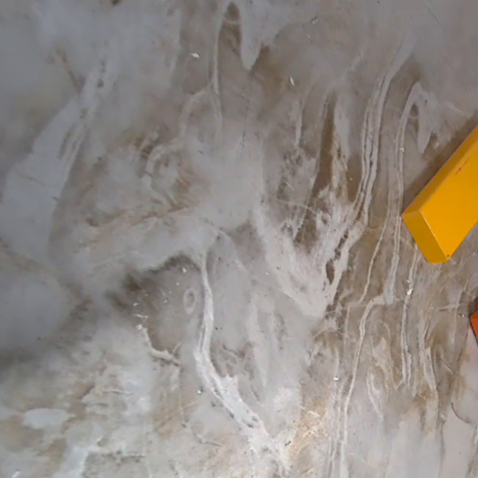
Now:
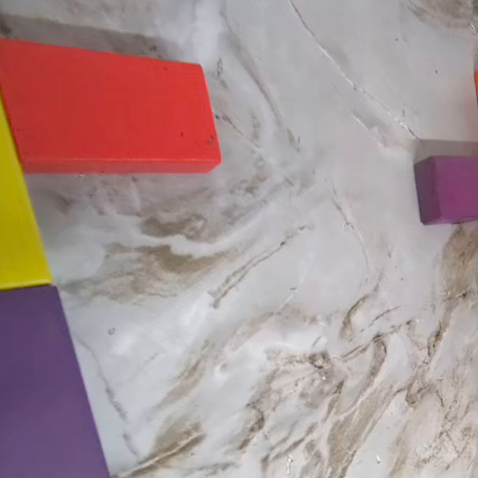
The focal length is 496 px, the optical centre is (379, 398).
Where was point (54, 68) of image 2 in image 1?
out of view
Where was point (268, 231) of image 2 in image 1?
out of view
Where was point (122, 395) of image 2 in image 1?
out of view
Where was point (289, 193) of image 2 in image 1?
out of view
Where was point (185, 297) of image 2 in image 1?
out of view
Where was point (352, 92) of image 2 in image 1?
out of view
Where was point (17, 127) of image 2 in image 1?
out of view
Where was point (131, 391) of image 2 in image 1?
out of view
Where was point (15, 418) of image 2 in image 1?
out of view
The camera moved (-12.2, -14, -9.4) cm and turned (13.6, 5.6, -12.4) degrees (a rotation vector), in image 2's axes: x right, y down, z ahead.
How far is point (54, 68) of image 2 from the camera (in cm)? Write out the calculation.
Match in image 1: out of view, so can't triangulate
Estimated depth ≈ 14.0 cm
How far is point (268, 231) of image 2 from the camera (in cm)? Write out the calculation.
Match in image 1: out of view, so can't triangulate
Estimated depth ≈ 20.2 cm
